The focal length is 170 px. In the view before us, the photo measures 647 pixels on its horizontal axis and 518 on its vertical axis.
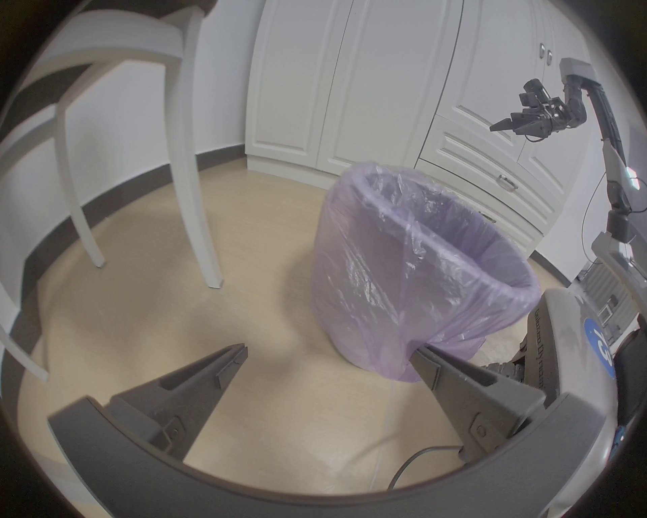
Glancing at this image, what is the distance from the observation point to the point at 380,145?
586 mm

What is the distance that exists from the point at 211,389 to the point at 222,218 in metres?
0.518

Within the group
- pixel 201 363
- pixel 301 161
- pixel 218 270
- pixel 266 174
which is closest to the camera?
pixel 201 363

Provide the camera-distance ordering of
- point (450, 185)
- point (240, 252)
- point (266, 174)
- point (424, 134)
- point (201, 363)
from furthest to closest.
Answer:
point (266, 174) → point (450, 185) → point (424, 134) → point (240, 252) → point (201, 363)

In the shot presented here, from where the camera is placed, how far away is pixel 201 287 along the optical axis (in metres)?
0.297

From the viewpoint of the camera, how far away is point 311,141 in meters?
0.657

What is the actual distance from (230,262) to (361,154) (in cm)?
62.6

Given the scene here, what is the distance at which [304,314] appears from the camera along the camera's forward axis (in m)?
0.306

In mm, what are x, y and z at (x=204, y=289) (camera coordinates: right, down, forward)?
(-227, 56, 295)

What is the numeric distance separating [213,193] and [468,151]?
0.994m

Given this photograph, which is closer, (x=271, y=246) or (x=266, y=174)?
(x=271, y=246)

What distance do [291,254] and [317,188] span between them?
496 mm

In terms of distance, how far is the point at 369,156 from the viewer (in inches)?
24.66

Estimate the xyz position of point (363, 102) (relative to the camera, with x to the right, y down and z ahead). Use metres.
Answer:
(0.152, -0.588, 0.501)

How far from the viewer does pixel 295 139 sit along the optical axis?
670mm

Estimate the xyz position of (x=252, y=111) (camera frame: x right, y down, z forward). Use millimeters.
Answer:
(-323, -690, 623)

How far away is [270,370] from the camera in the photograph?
22.4 cm

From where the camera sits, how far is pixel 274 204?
589 millimetres

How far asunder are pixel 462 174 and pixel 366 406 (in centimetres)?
80.4

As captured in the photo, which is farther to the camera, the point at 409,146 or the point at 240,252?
the point at 409,146

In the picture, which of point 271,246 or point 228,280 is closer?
point 228,280

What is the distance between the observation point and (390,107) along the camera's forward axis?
1.589 ft

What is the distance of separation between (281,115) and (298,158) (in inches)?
8.30
